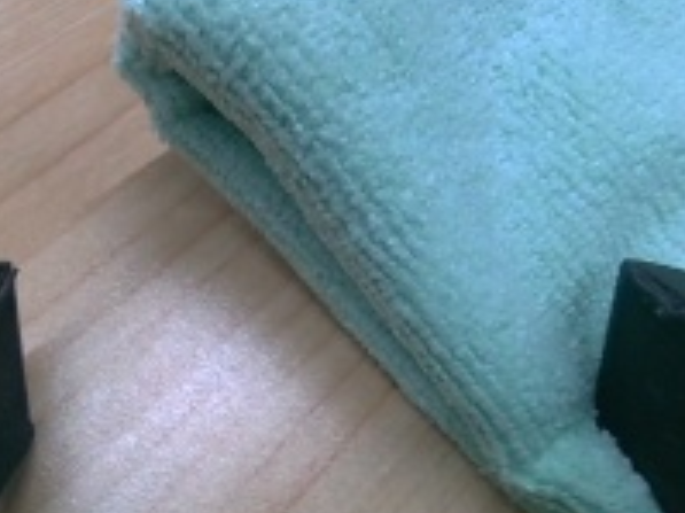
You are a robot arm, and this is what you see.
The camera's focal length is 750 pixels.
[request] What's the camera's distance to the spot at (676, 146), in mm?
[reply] approx. 103 mm
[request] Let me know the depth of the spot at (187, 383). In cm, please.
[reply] approx. 10.3 cm
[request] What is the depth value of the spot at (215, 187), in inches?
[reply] approx. 4.7 in
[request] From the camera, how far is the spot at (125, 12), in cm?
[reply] approx. 8.7 cm
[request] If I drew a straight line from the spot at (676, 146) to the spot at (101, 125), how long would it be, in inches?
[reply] approx. 3.4 in
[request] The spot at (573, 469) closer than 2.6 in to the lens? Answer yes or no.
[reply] no
